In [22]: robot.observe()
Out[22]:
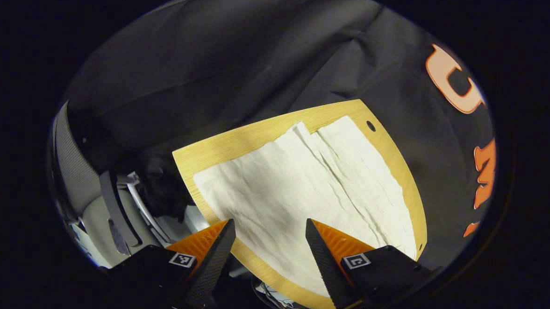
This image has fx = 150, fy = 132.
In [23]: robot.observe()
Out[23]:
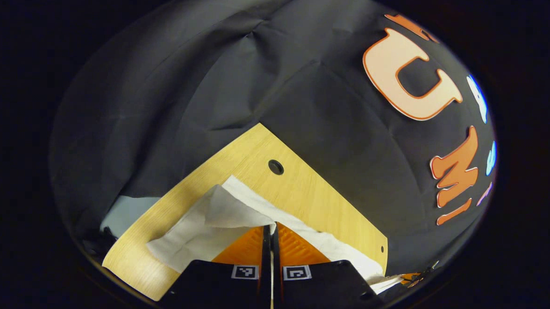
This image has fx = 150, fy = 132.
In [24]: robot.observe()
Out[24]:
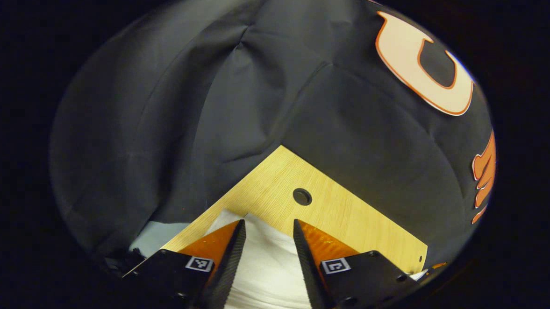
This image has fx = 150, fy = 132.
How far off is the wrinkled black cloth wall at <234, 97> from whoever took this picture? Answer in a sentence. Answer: That's 13.4 inches.
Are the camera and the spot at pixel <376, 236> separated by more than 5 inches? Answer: Yes
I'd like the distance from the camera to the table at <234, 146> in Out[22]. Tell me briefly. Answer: Roughly 9.9 inches.
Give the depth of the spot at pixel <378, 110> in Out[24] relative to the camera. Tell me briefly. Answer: Maybe 11.1 inches.
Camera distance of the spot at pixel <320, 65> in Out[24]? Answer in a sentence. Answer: It's 10.6 inches away.
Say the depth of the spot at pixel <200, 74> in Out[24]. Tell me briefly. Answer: About 11.1 inches.
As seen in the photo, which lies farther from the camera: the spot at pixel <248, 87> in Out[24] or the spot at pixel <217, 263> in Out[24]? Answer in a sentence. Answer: The spot at pixel <248, 87> in Out[24] lies farther out.
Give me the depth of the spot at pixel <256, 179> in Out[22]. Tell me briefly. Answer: 9.2 inches, roughly.
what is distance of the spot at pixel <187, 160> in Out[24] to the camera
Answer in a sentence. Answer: It's roughly 18.3 inches from the lens.
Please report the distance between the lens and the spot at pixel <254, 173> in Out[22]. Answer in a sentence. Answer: The depth is 9.4 inches.
